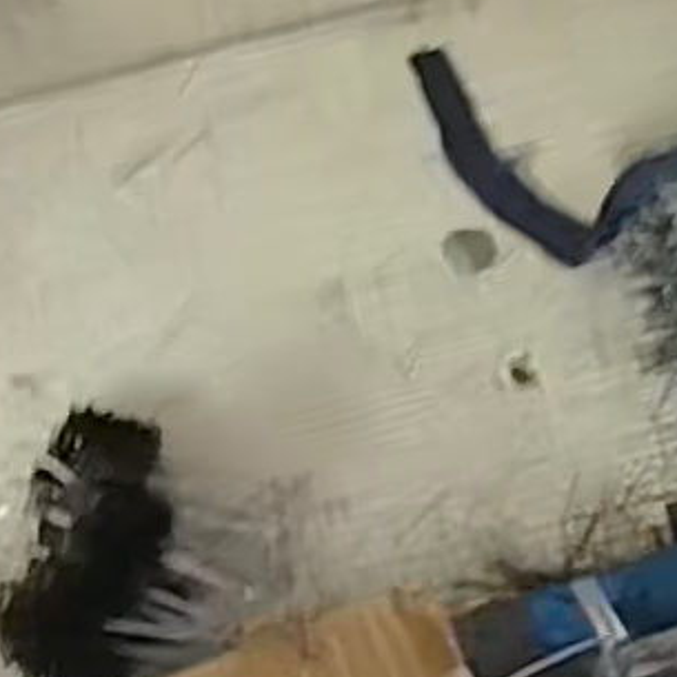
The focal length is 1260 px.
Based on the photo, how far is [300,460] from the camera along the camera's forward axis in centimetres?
53.3

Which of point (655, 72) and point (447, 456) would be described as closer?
point (447, 456)

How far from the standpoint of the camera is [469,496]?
1.716 feet

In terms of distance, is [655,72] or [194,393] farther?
[655,72]

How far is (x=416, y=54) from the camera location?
632 mm

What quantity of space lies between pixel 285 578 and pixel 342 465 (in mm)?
57

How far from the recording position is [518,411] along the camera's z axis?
1.783 ft

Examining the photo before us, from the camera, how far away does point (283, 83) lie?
0.63m

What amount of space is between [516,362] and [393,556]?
10.4cm

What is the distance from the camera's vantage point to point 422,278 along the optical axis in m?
0.57

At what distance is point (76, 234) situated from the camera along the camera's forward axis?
0.58m

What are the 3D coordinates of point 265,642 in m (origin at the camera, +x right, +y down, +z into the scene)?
(-0.026, 0.109, 0.446)

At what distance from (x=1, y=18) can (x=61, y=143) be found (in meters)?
0.06

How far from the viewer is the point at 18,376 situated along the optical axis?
547 millimetres

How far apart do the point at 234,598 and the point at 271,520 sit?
0.05 m

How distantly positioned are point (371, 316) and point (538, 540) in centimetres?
12.6

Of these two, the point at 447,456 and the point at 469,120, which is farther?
the point at 469,120

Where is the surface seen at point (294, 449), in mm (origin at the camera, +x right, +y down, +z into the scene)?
(-19, 48, 535)

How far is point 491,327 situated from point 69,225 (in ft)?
0.65

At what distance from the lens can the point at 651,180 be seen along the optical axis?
0.52 meters

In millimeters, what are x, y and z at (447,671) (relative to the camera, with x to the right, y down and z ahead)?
(38, 117, 437)
